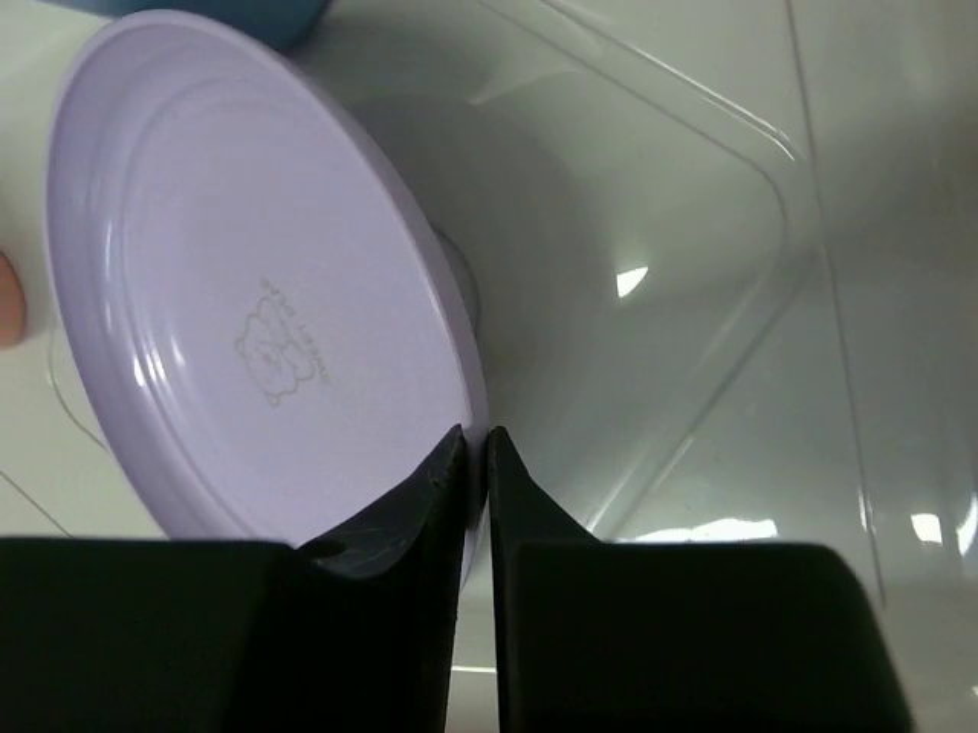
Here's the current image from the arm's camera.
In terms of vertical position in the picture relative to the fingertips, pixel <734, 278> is further up.
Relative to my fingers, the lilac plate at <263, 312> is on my left.
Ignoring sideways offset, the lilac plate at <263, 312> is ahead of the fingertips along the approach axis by 5 centimetres.
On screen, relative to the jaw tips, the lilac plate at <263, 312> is higher.
